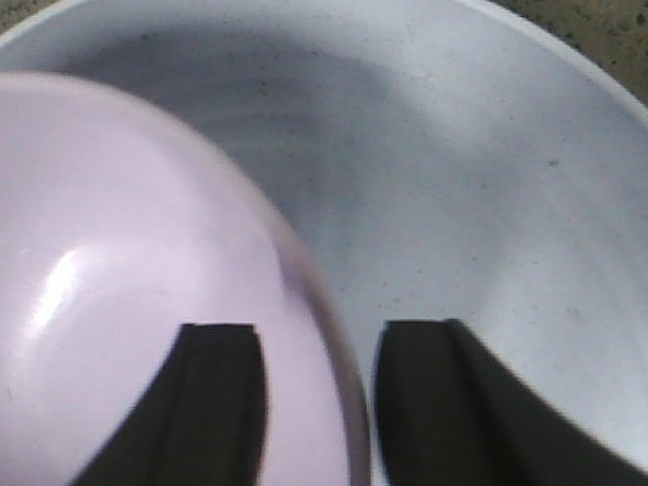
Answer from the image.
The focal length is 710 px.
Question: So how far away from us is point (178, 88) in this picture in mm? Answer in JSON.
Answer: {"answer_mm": 167}

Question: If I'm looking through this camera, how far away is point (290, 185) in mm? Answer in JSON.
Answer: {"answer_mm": 171}

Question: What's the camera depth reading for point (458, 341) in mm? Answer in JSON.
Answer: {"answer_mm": 106}

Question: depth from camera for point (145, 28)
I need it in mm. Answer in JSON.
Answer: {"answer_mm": 159}

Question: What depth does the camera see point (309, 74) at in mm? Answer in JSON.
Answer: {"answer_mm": 162}

